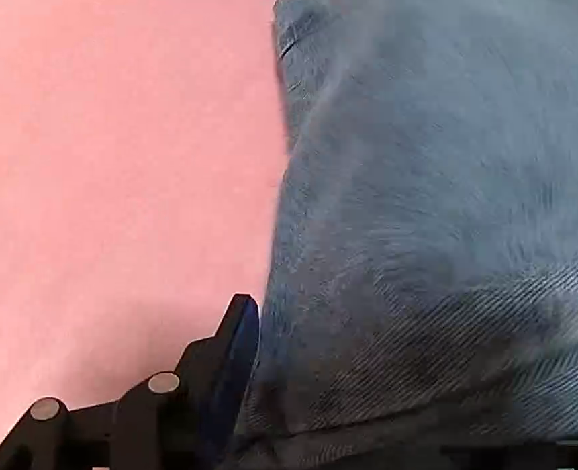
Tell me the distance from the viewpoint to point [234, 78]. 20.0 centimetres.
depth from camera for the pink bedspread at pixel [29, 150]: 18.0 centimetres.
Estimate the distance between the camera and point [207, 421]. 7.2 centimetres.
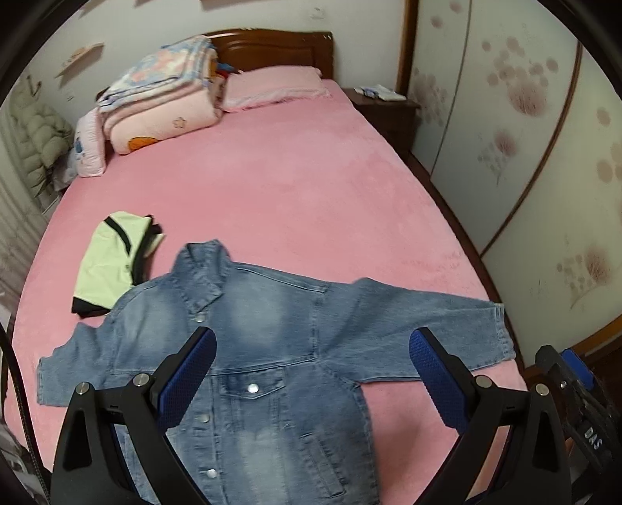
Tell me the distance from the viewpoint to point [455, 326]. 41.8 centimetres.
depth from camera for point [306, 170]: 74.8 centimetres.
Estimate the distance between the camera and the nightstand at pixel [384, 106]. 132.2 centimetres.
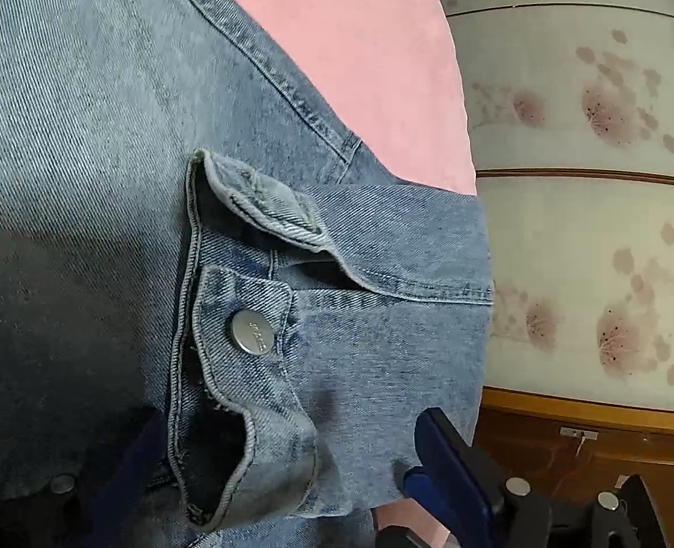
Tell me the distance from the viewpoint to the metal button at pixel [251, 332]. 11.8 centimetres.
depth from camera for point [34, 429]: 6.4 centimetres.
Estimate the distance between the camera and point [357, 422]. 16.3 centimetres.
